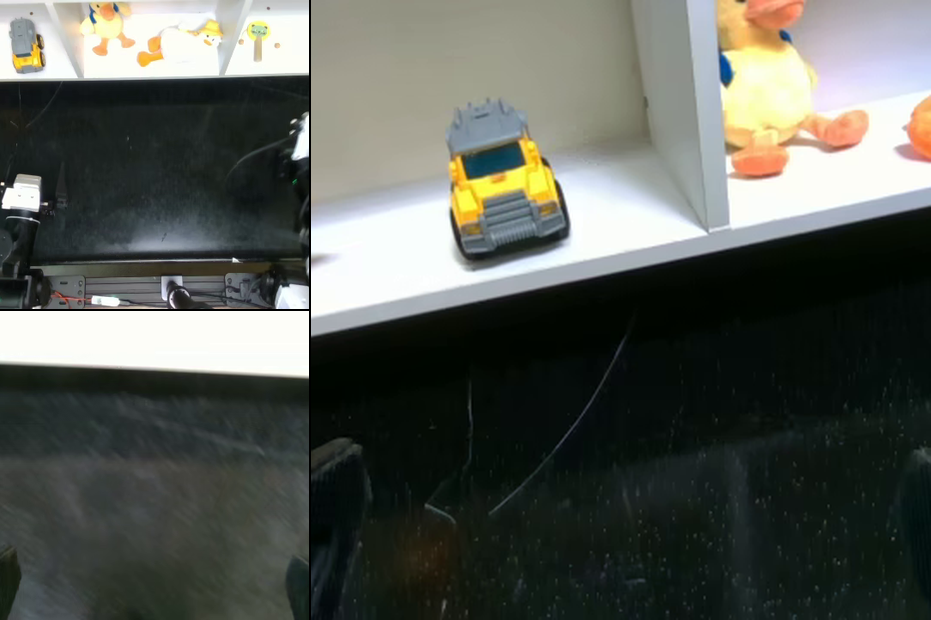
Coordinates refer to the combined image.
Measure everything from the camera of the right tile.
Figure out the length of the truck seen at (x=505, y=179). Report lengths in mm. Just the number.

79

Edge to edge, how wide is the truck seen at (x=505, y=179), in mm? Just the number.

53

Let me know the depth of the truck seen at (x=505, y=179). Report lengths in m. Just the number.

0.286

